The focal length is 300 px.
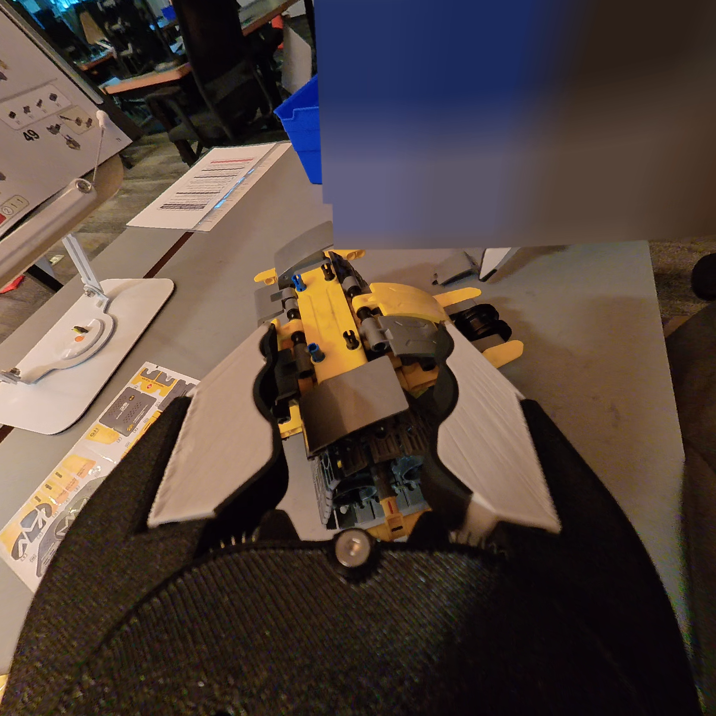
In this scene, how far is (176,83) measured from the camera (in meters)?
1.660

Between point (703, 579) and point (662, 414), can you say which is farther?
point (662, 414)

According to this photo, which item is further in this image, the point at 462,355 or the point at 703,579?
the point at 703,579

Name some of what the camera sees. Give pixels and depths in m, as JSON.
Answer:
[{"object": "blue bin", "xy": [302, 128], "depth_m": 0.405}, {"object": "printed paper", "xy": [209, 186], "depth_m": 0.573}, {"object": "dark grey sloped panel", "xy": [352, 407], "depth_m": 0.113}, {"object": "open instruction booklet", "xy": [42, 116], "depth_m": 0.270}, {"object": "grey table", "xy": [581, 368], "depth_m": 0.227}, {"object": "white book stand", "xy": [77, 348], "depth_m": 0.362}]

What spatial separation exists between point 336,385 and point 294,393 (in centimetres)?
2.1

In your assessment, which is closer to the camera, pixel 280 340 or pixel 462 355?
pixel 462 355

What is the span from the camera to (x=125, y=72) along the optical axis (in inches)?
70.33

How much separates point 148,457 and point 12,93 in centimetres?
39.4

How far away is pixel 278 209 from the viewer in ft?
1.530

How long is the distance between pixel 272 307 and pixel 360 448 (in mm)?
89

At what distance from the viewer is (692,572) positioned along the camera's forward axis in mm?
156

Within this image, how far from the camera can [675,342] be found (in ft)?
0.761

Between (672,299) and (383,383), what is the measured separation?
1.433 meters

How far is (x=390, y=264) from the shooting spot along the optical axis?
340 millimetres

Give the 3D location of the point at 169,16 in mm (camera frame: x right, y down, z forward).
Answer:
(-1850, -3341, 2943)

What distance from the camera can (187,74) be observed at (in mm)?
1641

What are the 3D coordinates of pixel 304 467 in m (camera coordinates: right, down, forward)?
(-0.042, 0.085, 0.233)

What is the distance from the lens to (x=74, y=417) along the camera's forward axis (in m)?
0.313
